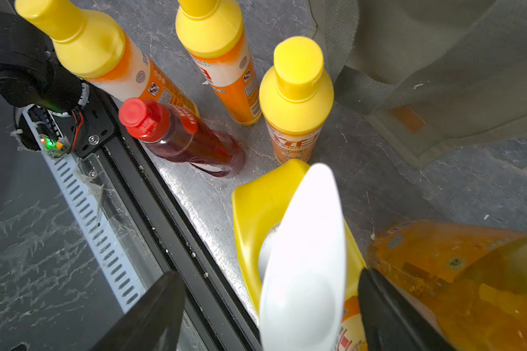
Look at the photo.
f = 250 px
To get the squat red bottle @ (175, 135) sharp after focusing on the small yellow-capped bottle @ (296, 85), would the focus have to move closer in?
No
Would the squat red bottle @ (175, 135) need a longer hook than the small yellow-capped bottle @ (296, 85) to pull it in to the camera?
Yes
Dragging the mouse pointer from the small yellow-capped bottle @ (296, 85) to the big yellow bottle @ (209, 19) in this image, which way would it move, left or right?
Left
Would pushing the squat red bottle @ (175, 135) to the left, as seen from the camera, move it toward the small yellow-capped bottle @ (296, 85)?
No
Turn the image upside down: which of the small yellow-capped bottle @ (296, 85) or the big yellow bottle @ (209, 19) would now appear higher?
The small yellow-capped bottle
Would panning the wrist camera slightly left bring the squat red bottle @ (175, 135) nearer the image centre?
Yes
